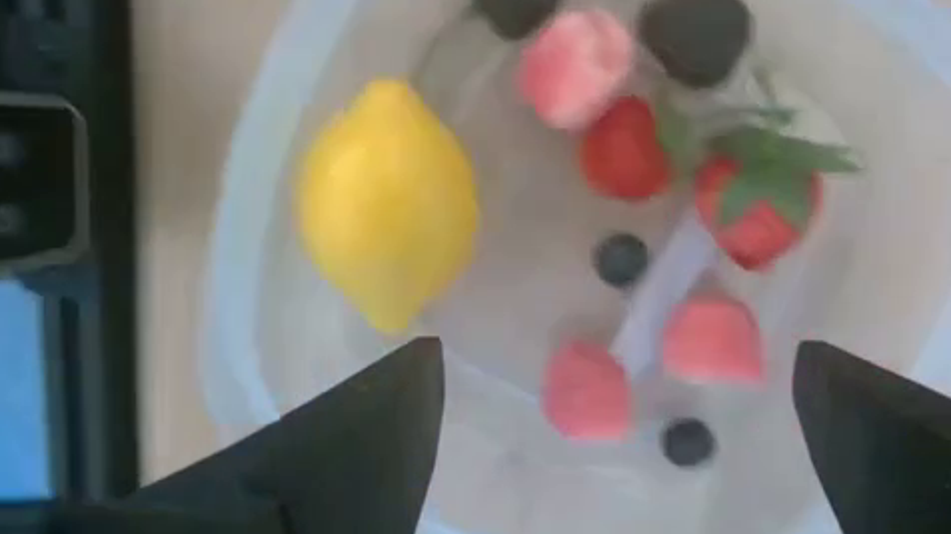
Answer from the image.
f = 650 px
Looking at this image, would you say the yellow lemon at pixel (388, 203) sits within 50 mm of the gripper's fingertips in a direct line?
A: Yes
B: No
B
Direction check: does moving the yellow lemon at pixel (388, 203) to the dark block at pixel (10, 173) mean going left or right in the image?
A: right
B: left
B
